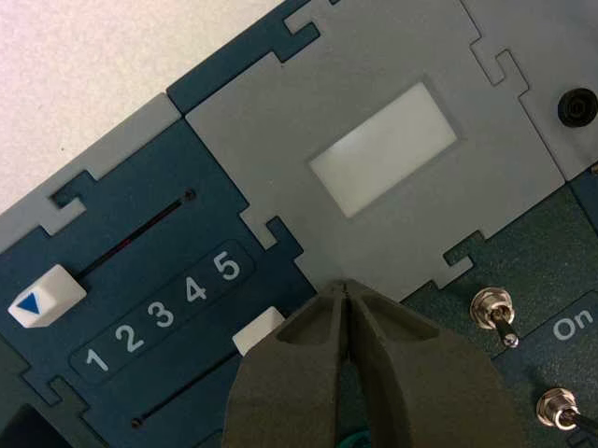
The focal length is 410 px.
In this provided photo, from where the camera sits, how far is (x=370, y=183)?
14.4cm

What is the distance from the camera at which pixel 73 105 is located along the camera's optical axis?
0.718 feet

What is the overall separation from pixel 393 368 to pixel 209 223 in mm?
86

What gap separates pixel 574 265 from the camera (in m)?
0.150

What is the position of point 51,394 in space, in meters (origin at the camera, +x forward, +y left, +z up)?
(0.151, 0.091, -0.063)

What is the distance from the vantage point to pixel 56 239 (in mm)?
142

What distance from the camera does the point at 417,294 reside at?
0.150 m

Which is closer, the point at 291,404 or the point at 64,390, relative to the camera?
the point at 291,404

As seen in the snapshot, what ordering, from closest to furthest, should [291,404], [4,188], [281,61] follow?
[291,404], [281,61], [4,188]

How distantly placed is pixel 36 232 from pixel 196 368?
0.240 feet

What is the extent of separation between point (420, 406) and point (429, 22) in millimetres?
122

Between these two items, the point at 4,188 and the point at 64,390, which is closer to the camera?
the point at 64,390

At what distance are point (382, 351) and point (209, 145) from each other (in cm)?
8.9

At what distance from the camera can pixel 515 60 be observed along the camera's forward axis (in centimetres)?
13.8

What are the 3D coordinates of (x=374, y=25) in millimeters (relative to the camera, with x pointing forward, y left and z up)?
(135, -25, 67)

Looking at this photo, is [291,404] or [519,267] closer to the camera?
[291,404]

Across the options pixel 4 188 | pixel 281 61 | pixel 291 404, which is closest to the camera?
pixel 291 404

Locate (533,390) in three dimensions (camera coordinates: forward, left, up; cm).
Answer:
(15.8, -9.5, -6.8)

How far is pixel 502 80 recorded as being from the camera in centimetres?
13.9

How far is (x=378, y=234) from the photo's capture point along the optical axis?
5.76 inches

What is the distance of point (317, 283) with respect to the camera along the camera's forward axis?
14.8cm

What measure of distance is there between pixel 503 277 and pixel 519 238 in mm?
16

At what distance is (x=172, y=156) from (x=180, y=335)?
65mm
